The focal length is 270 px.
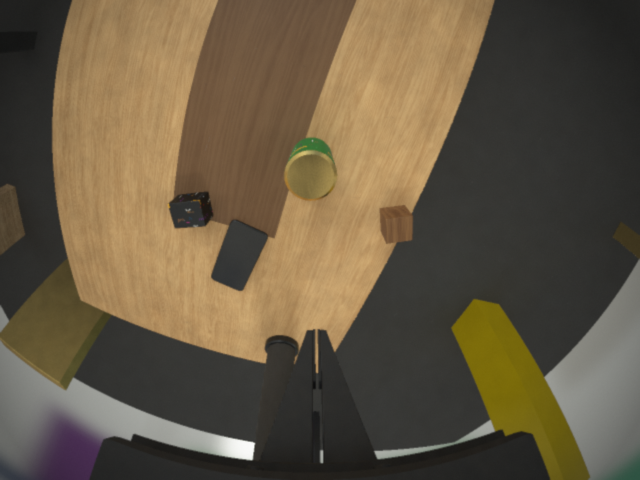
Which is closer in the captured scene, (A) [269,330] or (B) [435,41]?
(B) [435,41]

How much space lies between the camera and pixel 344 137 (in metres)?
0.412

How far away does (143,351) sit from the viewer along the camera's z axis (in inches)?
81.53

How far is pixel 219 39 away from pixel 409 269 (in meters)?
1.542

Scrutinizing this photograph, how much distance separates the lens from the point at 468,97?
1.072 meters

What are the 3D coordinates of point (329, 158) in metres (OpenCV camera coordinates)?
(0.011, -0.099, 0.313)

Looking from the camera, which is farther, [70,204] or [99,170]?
[70,204]

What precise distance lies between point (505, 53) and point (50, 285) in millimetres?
2652

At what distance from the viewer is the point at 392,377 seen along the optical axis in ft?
7.357

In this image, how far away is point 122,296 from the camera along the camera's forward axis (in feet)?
1.922

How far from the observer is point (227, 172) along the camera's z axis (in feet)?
1.429

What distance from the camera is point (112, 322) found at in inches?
73.83

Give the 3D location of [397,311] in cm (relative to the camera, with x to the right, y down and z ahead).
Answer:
(54.3, 50.1, 177.4)

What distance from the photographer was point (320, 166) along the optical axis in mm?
314

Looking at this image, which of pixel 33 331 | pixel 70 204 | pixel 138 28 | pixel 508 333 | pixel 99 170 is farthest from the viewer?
pixel 508 333

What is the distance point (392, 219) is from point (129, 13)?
24.31 inches

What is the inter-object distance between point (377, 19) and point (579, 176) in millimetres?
2028
